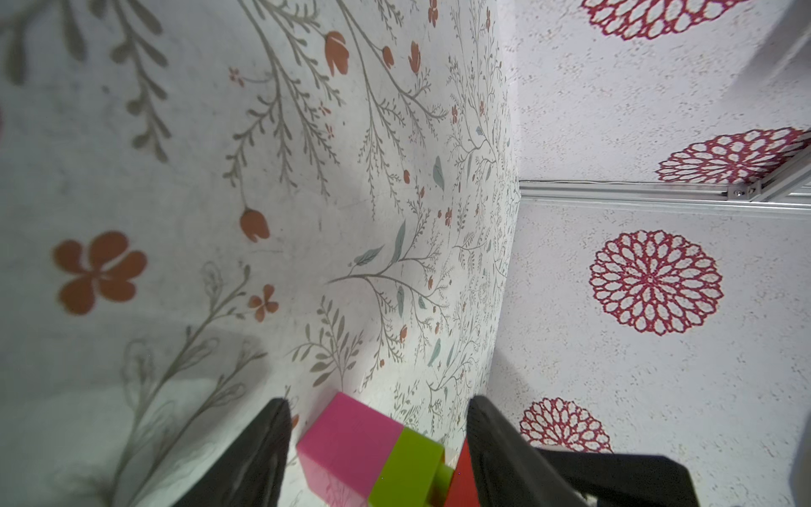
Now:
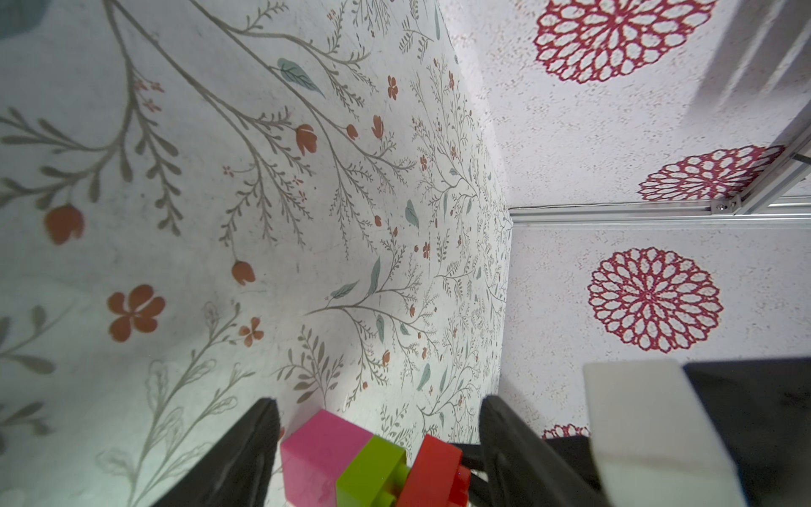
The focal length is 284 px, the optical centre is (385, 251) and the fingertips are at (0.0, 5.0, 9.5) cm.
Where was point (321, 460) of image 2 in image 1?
[346, 459]
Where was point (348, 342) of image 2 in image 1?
[369, 316]
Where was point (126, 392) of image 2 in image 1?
[92, 385]
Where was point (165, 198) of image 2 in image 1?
[143, 100]
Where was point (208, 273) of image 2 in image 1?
[208, 222]
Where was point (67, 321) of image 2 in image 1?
out of view
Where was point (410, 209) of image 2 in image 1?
[438, 168]
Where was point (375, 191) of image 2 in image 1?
[407, 140]
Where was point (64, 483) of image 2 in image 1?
out of view
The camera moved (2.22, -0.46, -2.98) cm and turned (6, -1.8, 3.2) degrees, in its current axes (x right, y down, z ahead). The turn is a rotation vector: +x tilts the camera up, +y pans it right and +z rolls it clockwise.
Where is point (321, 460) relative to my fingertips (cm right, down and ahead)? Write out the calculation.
Same point in image 1: (346, 459)
Lens distortion: small
Without the rotation = (346, 459) rotated by (-6, 1.8, -3.2) degrees = (366, 510)
Parallax in y = 510 − 460 = 50 px
Pixels from centre = 510 − 251 = 259 px
Depth = (focal length × move down − pixels from centre × move ahead) / parallax = (284 × (-0.46) − 259 × (-2.98)) / 50 = (-130.64 − (-771.82)) / 50 = 641.18 / 50 = 12.8 cm
Right of the camera ≈ -2.9 cm
Down from the camera ≈ 8.8 cm
From the fingertips = (right, down, depth) − fingertips = (-2.9, 8.8, 12.8) − (0.0, 5.0, 9.5) = (-2.9, 3.8, 3.3) cm
Between the fingers? no
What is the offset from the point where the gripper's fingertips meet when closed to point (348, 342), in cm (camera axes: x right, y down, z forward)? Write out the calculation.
Same point in image 1: (369, 316)
Lens distortion: small
Without the rotation = (369, 316) rotated by (-6, 1.8, -3.2) degrees = (382, 349)
Parallax in x = 382 − 348 = 34 px
Pixels from centre = 382 − 385 = -3 px
Depth = (focal length × move right − pixels from centre × move ahead) / parallax = (284 × 2.22 − (-3) × (-2.98)) / 34 = (630.48 − 8.94) / 34 = 621.54 / 34 = 18.3 cm
Right of the camera ≈ -2.4 cm
Down from the camera ≈ 5.5 cm
From the fingertips = (right, down, depth) − fingertips = (-2.4, 5.5, 18.3) − (0.0, 5.0, 9.5) = (-2.4, 0.5, 8.8) cm
Between the fingers? no
